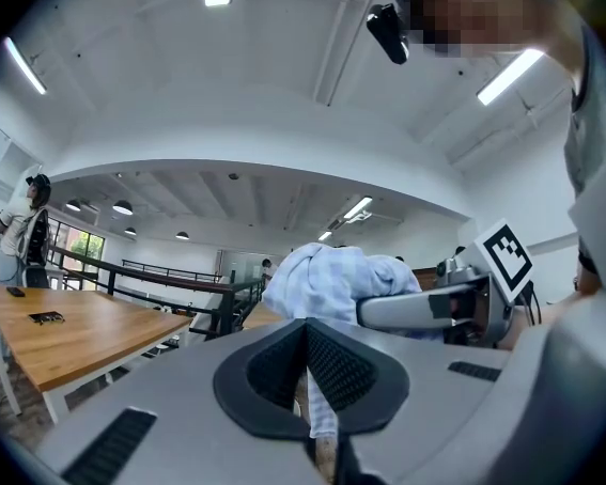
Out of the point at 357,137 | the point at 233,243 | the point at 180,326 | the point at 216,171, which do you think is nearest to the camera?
the point at 180,326

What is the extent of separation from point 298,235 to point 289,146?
469.0cm

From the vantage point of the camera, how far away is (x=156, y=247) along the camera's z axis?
492.2 cm

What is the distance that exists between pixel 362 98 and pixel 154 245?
7530 millimetres

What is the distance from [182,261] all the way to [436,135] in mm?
7712

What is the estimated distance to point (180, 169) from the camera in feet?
4.728

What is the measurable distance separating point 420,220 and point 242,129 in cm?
411.4

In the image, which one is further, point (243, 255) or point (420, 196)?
point (243, 255)

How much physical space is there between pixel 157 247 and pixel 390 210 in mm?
7928

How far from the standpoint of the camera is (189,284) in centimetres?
112.1

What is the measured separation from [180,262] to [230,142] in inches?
217.97

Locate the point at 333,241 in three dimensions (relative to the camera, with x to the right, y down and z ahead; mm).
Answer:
(1190, -23, 6138)

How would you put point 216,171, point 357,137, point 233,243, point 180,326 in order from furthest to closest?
point 233,243
point 357,137
point 216,171
point 180,326

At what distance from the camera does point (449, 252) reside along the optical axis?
2.614 meters

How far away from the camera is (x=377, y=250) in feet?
16.045

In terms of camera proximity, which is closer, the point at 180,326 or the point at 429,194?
the point at 180,326

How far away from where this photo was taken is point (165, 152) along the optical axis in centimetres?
127.3

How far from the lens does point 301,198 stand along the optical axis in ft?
14.217

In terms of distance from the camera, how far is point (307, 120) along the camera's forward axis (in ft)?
5.456

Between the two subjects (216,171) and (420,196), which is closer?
(216,171)

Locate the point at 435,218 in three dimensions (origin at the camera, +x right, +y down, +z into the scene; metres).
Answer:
(2.972, -0.548, 3.011)

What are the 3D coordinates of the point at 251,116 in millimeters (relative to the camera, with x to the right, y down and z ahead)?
(-593, -1451, 1548)

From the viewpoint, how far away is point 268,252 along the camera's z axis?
19.110 feet
